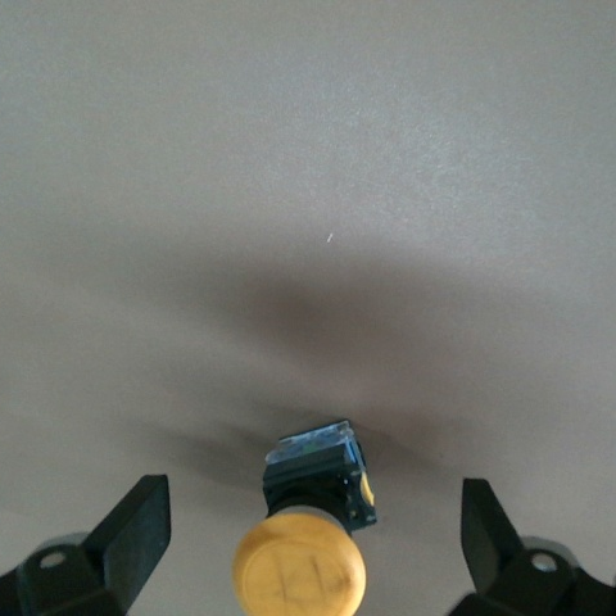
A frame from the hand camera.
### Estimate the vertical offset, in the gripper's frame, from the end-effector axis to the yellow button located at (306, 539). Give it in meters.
Just 0.001 metres down.

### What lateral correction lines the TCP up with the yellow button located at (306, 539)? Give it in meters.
Should be 0.003 metres left.

